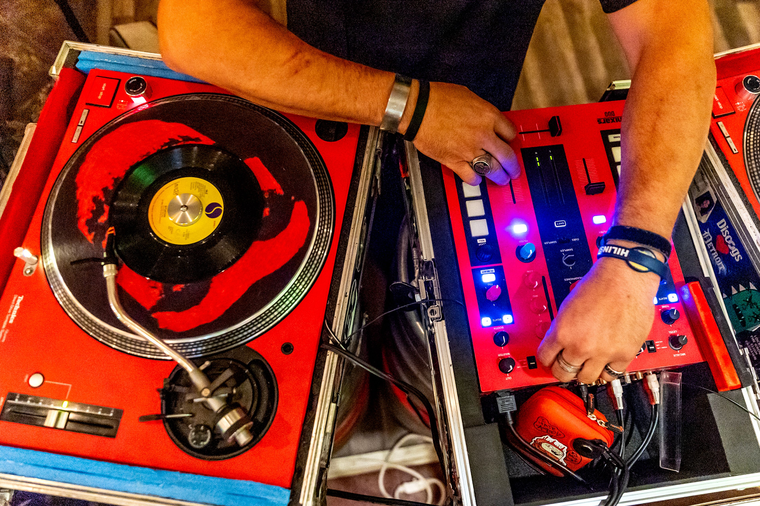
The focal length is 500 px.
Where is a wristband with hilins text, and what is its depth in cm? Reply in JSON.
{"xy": [635, 259], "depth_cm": 49.2}
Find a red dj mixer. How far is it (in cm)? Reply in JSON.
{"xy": [549, 245], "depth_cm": 55.5}
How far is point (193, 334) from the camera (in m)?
0.489
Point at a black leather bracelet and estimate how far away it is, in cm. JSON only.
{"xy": [638, 238], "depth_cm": 50.2}
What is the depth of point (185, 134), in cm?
55.9
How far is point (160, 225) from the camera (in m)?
0.537
